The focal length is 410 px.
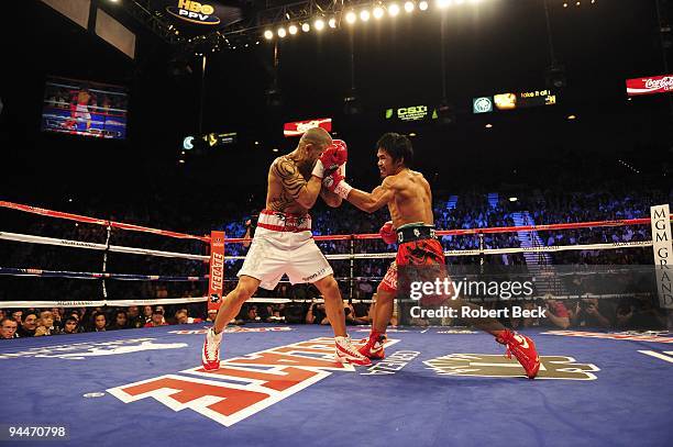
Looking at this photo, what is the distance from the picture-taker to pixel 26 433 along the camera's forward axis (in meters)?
1.10

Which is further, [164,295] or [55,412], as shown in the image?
[164,295]

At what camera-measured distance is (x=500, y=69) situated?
38.4ft

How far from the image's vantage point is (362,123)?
1371 cm

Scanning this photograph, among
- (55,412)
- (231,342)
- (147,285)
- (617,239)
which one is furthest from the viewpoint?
(617,239)

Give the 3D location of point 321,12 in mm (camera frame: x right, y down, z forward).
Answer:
(-291, -4141, 8008)

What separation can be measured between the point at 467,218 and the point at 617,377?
40.1 feet

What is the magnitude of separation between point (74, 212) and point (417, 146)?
37.0 ft

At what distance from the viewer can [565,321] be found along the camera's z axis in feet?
16.3

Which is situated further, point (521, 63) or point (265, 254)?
point (521, 63)

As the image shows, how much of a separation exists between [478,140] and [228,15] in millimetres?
9552

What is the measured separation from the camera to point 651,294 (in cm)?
459

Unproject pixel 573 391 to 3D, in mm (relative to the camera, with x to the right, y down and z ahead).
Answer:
(935, 664, 1610)

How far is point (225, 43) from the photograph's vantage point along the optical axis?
9258mm

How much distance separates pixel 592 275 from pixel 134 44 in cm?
1012

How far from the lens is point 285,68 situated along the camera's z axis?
1224cm

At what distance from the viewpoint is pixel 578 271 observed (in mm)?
6301

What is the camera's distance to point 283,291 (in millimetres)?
5820

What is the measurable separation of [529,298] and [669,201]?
9.22 meters

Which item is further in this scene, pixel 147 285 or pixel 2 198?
pixel 2 198

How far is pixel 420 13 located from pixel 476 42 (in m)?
2.17

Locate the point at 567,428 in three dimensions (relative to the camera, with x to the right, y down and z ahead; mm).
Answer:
(663, 589, 1170)

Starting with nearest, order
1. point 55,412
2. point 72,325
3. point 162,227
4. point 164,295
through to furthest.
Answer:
point 55,412
point 72,325
point 164,295
point 162,227
